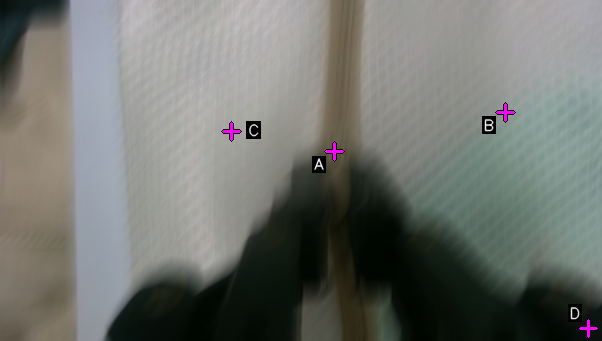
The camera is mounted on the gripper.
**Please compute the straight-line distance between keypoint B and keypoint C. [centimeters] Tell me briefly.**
Close to 10.0 cm.

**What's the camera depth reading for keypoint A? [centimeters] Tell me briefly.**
Roughly 10.0 cm from the viewpoint.

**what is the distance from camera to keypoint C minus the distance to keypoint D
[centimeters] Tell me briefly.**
Roughly 6.8 cm.

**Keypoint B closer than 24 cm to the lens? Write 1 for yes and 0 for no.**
1

